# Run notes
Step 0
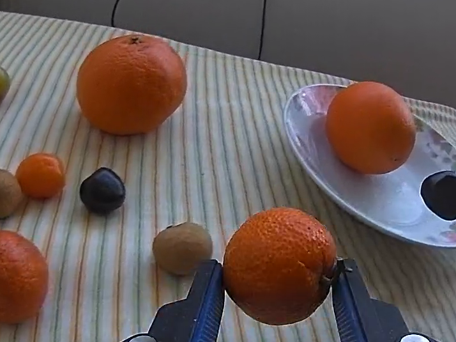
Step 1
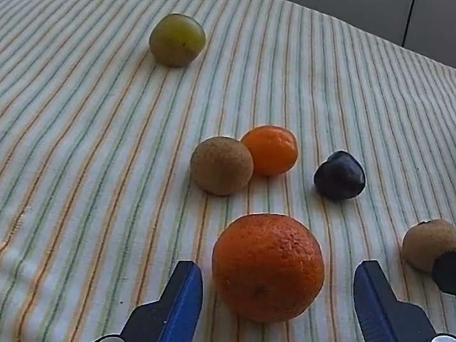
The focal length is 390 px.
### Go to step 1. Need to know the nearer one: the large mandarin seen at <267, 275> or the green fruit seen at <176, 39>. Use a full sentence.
Measured from the camera, the closer of the large mandarin seen at <267, 275> and the green fruit seen at <176, 39> is the large mandarin.

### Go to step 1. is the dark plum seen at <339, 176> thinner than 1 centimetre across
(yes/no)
no

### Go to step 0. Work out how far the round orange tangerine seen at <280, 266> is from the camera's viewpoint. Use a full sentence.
The image puts the round orange tangerine seen at <280, 266> at a depth of 10.5 centimetres.

